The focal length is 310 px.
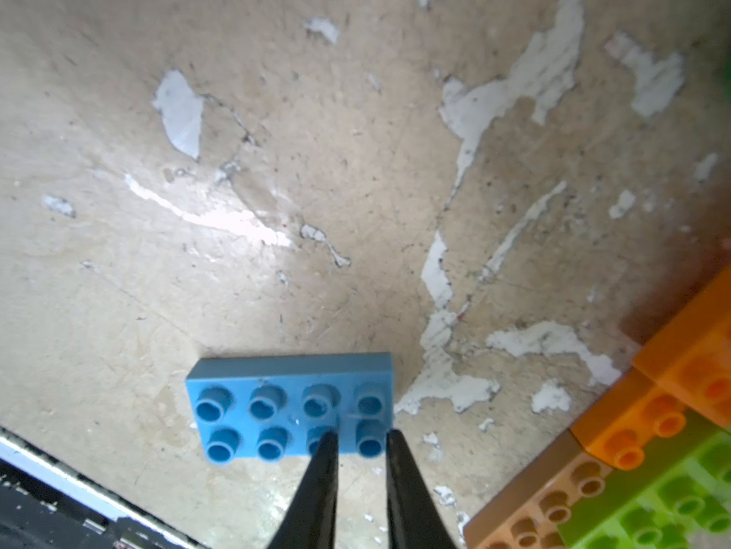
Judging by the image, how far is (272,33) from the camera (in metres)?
0.07

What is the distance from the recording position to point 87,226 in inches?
3.31

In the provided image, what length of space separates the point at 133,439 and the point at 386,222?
0.12m

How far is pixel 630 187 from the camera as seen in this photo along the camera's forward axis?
0.283 feet

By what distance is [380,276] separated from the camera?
9.3 centimetres

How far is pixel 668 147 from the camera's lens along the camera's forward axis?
0.272 feet

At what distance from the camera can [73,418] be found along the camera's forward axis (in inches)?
4.26

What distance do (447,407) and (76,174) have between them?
130mm

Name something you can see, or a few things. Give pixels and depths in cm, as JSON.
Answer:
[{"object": "table", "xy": [301, 190], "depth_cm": 8.3}]

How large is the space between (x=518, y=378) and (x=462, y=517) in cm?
7.1

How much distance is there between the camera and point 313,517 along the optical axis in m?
0.06

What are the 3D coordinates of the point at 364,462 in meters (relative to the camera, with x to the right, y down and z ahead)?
(-0.001, 0.068, 0.120)

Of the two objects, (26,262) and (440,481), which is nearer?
(26,262)

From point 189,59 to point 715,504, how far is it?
199 mm

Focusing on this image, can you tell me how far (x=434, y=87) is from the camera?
2.97 inches

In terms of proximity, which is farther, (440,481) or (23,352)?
(440,481)

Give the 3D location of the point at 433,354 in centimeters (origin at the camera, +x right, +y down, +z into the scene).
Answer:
(2.3, 2.5, 10.4)

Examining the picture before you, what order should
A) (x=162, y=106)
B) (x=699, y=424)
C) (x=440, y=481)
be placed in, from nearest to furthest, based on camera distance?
(x=162, y=106)
(x=699, y=424)
(x=440, y=481)
